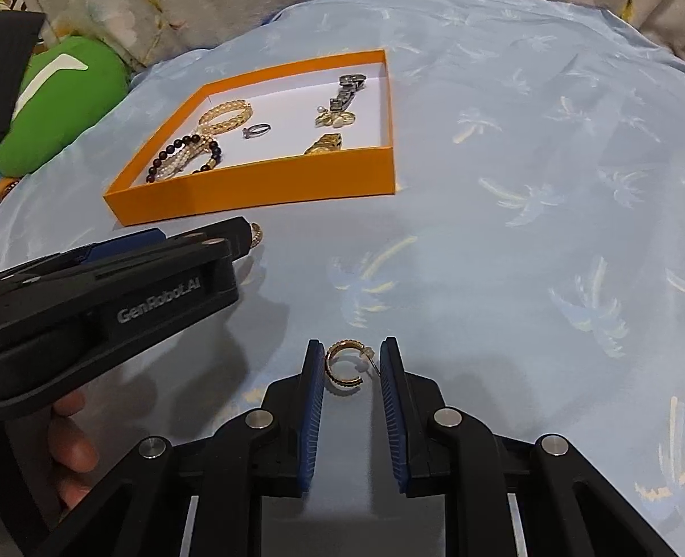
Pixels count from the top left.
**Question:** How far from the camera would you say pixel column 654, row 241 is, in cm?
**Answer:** Somewhere near 13.9 cm.

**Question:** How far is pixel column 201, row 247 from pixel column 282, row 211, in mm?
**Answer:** approx 116 mm

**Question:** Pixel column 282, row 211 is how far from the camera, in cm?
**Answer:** I'd say 20.5 cm.

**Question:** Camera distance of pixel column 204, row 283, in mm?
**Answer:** 98 mm from the camera.

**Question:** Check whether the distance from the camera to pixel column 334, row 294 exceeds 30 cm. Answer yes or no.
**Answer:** no

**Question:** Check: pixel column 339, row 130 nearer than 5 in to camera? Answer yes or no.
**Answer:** no

